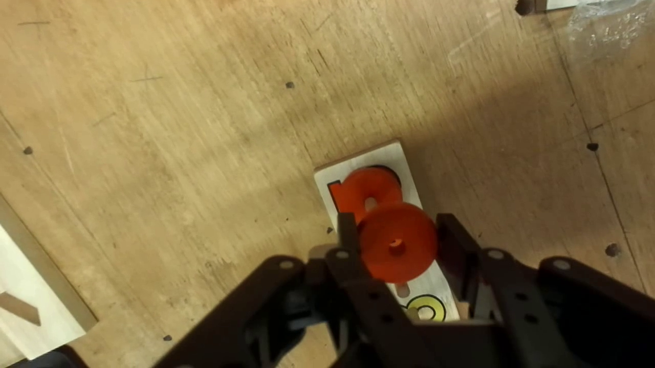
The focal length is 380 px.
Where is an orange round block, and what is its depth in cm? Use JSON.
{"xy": [396, 229], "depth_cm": 16.3}
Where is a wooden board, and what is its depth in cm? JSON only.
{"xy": [431, 294], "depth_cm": 24.1}
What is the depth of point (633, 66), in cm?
20.6
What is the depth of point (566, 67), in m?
0.207
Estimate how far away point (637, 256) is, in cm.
23.6
